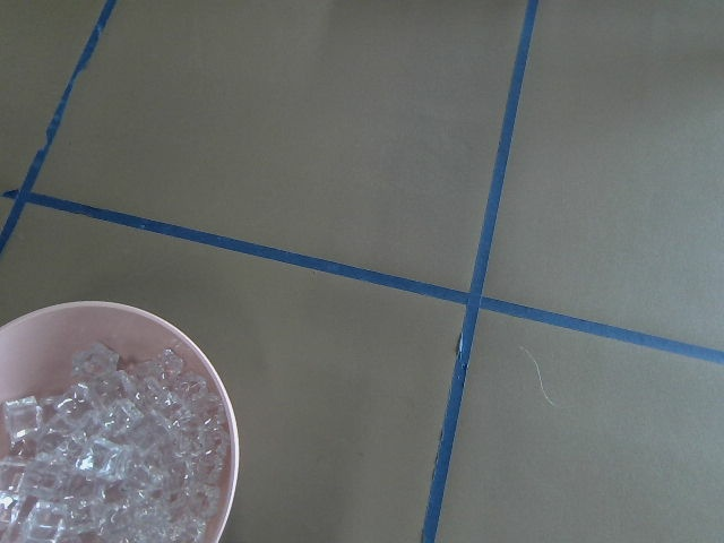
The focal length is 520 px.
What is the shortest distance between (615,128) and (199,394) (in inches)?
16.50

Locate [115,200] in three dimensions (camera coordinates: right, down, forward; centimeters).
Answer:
(-21.6, -6.0, 45.7)

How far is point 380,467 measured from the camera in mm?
398

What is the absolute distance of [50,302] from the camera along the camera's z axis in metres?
0.434

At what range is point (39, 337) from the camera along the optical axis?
35.2cm

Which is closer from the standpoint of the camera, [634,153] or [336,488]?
[336,488]

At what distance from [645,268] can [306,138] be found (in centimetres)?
31.3

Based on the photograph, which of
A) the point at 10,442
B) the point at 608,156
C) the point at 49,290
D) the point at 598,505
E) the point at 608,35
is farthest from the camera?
the point at 608,35

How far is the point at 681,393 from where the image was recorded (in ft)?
1.350

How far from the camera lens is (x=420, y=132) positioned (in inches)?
18.59

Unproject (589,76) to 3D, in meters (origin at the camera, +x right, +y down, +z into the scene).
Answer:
(0.211, -0.180, 0.486)

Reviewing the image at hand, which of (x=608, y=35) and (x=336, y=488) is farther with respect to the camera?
(x=608, y=35)

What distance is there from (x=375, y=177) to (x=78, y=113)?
0.279 meters

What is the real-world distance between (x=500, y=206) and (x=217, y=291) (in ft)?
0.825

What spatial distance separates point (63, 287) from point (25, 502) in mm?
168

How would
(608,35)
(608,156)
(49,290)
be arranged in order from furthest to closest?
(608,35)
(608,156)
(49,290)

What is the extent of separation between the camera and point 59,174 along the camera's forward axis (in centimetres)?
46.4

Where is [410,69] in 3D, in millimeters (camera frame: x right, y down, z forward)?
(44, -187, 490)

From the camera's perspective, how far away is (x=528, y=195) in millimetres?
456

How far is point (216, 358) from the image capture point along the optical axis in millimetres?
420

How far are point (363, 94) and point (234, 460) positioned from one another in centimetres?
33.3

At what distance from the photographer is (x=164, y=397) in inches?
14.73

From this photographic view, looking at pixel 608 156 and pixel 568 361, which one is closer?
pixel 568 361
